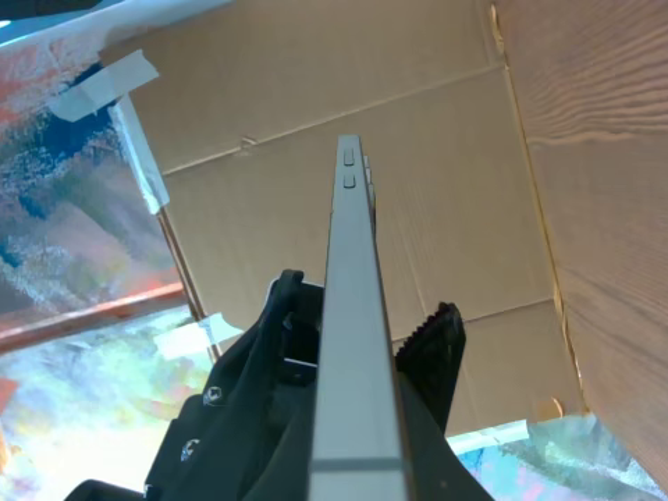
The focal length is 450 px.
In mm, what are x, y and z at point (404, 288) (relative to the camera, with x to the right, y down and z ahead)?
(117, 64, 754)

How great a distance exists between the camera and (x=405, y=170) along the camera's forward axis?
711mm

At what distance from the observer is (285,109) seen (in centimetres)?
70.4

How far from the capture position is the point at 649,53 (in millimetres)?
349

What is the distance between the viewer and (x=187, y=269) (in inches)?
30.48

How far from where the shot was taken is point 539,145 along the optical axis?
0.634m

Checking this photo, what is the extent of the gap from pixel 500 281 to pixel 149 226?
0.591 m

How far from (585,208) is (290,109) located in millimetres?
442

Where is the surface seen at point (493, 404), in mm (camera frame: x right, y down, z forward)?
(279, 269, 783)

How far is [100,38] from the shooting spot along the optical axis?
703 millimetres

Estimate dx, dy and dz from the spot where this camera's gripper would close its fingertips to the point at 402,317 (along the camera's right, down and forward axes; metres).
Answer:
(0.114, 0.079, 0.666)

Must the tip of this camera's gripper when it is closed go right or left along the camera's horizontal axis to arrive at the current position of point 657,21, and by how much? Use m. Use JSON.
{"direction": "right", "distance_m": 0.241}

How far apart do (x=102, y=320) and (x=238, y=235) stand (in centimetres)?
30.0

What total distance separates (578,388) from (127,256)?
807 mm

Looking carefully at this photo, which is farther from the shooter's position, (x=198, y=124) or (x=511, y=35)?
(x=198, y=124)

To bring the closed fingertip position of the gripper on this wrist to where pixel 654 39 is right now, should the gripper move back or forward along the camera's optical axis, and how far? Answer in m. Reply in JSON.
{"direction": "forward", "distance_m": 0.243}

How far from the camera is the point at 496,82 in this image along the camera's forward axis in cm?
67.1

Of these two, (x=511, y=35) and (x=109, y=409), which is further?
(x=109, y=409)

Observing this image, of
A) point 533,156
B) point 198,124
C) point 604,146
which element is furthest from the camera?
point 198,124

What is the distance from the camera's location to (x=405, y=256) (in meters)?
0.742

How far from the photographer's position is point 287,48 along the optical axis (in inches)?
26.91

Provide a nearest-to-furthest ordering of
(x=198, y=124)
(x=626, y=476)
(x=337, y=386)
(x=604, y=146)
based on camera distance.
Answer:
(x=337, y=386) < (x=604, y=146) < (x=198, y=124) < (x=626, y=476)

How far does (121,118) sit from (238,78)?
0.203 m

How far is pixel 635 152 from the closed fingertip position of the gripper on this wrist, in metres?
0.434

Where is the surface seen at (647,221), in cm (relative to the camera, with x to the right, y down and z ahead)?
(29.7, -2.7, 41.7)

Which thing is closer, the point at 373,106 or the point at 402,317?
the point at 373,106

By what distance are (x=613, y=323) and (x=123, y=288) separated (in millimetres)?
756
